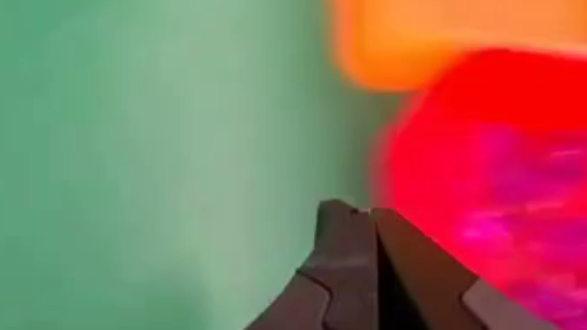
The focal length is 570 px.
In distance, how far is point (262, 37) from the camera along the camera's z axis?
11.00 inches

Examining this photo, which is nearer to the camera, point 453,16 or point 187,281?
point 187,281

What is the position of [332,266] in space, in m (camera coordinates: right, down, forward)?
(0.005, 0.014, 0.078)

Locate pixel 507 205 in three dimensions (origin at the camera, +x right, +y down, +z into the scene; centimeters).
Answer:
(9.9, 1.8, 25.9)

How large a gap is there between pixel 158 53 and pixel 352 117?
0.319ft

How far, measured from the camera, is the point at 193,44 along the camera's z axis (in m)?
0.266

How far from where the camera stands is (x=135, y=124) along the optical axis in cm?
24.6

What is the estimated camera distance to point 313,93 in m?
0.279

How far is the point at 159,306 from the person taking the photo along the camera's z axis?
22.7 centimetres

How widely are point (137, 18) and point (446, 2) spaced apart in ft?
0.518

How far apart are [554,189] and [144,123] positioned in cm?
19.3

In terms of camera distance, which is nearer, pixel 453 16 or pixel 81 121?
pixel 81 121

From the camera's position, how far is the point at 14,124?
23.0cm

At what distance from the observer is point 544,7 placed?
0.311 metres

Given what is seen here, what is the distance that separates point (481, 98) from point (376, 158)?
60 millimetres

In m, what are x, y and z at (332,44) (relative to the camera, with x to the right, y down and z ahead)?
(0.021, -0.063, 0.291)

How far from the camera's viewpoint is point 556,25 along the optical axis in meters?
0.309

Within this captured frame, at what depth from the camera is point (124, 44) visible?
256 mm

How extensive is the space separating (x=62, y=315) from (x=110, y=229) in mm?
35
